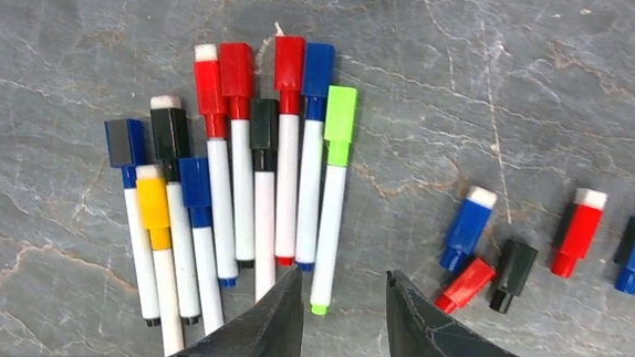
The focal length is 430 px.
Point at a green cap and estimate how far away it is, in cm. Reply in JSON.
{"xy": [341, 96], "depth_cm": 19.0}
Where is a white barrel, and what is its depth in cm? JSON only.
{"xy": [242, 172], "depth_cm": 20.4}
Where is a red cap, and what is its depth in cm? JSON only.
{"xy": [235, 54], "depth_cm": 19.1}
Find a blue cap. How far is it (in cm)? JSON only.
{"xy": [319, 52], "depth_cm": 18.8}
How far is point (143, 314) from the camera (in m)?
0.219
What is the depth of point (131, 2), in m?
0.206
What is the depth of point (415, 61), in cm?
19.7
